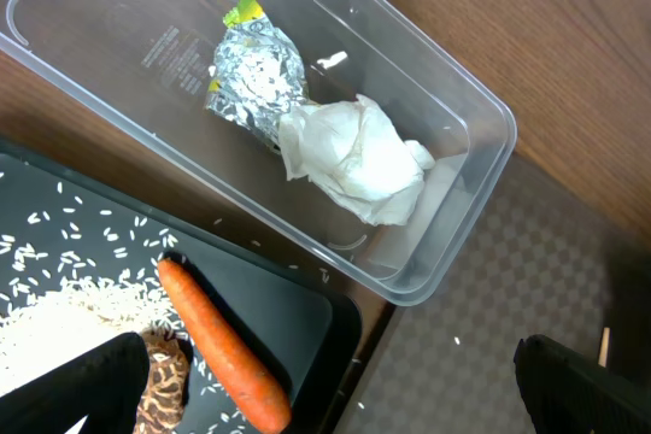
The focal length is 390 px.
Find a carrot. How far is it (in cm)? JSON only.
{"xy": [256, 392], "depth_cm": 25.2}
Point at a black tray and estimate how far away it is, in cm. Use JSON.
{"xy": [297, 321], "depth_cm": 28.7}
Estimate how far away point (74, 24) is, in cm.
25.4
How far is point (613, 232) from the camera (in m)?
0.367
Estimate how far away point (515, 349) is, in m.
0.335
